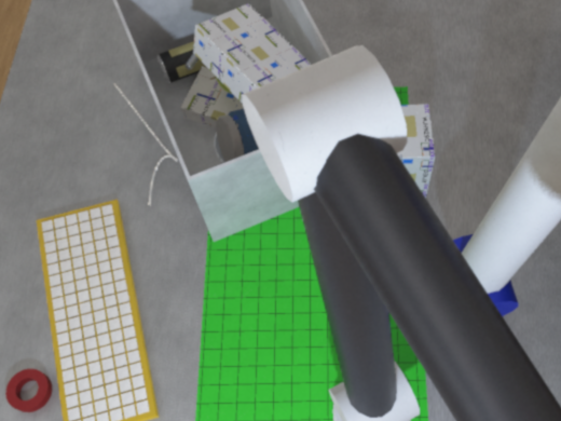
Between the keyboard at 95,323 and the point at 207,154, the distance is 1.1 feet.
Between the box at 245,50 and the point at 31,125, the one closer to the camera is the box at 245,50.
The distance from the camera to the point at 497,152 is 4.1 feet.
Of the point at 104,4 and the point at 424,177, the more distant from the viewpoint is the point at 104,4.
The straight-line distance between the box at 245,50 and the point at 118,324 is 1.5 feet.
Looking through the camera, the keyboard at 95,323 is about 3.9 feet away.
Relative to the camera, the point at 118,324 sits at a depth of 3.8 feet.
The photo places the point at 207,154 at a depth of 4.2 feet.
